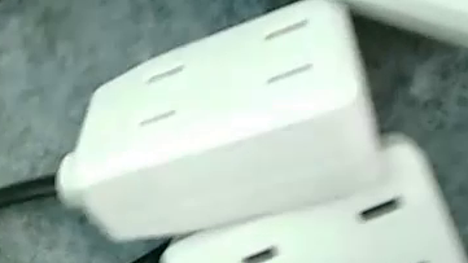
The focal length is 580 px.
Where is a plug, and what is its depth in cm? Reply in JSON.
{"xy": [244, 123], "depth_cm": 8.7}
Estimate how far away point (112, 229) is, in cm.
10.4
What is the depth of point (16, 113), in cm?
12.6
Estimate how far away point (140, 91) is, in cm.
10.2
